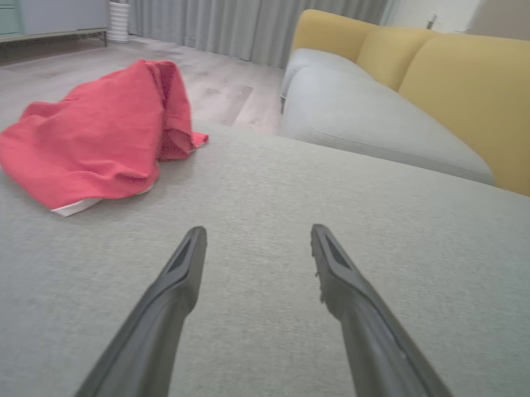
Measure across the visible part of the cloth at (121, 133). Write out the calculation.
Real span ≈ 18.3 cm
Opposite edges: (12, 178), (189, 107)
Span in the image = √((189 − 12)² + (178 − 107)²) = 191 px
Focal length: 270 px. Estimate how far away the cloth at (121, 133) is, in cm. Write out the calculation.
Depth = focal length × real span ÷ span in the image = 270 × 18.3 ÷ 191 = 25.9 cm
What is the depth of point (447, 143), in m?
0.76
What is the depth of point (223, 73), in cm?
260.7
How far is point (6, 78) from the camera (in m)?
1.47
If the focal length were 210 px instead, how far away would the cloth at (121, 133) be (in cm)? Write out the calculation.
Depth = focal length × real span ÷ span in the image = 210 × 18.3 ÷ 191 = 20.1 cm
